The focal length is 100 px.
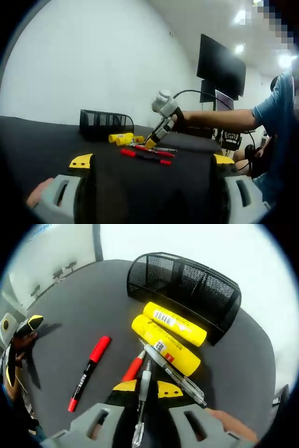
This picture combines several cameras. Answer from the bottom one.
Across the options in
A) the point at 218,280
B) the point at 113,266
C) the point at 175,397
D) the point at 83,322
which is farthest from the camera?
the point at 113,266

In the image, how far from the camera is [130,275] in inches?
7.53

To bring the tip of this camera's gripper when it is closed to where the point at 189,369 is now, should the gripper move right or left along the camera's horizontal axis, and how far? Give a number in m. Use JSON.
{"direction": "right", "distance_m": 0.038}

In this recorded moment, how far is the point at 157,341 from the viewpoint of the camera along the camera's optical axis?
12.7cm

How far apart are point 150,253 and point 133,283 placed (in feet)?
0.311

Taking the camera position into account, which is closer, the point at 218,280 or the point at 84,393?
the point at 84,393

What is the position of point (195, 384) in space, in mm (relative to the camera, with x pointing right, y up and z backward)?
(63, -66, -111)

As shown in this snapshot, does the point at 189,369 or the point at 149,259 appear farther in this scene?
the point at 149,259

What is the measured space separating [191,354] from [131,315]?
0.128 metres

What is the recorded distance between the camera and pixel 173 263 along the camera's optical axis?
0.164m

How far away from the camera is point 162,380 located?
0.121m

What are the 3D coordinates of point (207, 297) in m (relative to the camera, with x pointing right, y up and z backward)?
(0.128, 0.084, -0.177)

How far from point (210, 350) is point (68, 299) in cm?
39.9

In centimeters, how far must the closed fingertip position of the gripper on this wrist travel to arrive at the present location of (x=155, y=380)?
0.8

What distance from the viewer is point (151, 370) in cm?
12.8

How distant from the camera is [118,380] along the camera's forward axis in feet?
0.384

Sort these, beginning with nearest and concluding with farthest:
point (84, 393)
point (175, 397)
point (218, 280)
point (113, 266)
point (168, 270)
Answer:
point (175, 397) → point (84, 393) → point (218, 280) → point (168, 270) → point (113, 266)

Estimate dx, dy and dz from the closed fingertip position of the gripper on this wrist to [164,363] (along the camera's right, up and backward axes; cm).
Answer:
(1.0, 1.8, 0.2)

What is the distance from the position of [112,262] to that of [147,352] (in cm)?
62.0

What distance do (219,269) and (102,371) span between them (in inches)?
18.43

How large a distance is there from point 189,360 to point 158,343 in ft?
0.150

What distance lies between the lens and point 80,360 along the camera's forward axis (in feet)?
0.414

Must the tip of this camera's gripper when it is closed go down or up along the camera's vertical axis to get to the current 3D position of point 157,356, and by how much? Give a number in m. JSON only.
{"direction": "up", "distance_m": 0.027}

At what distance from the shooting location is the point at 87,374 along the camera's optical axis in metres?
0.111

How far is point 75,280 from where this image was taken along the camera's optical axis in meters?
0.319

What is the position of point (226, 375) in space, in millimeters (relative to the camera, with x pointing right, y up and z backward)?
(136, -70, -120)

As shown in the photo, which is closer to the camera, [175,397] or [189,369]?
[175,397]
